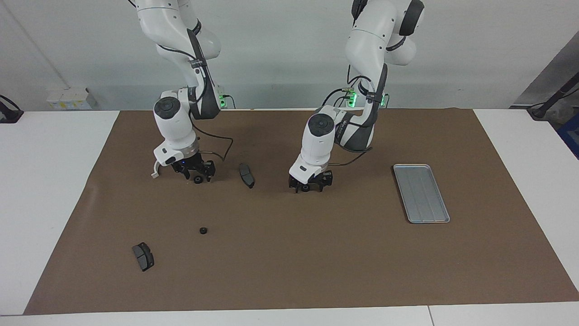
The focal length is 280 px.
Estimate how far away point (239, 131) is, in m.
1.170
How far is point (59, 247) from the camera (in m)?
0.864
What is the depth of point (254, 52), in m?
1.692
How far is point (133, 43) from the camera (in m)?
1.611
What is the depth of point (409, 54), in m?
1.101
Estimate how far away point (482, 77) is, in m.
1.925
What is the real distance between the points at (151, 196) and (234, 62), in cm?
108.5
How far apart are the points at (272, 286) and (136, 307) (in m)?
0.382
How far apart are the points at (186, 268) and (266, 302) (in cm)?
26.2
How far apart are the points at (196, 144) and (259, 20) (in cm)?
101.5
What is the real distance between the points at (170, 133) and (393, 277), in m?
0.770
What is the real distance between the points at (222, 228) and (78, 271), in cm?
43.1
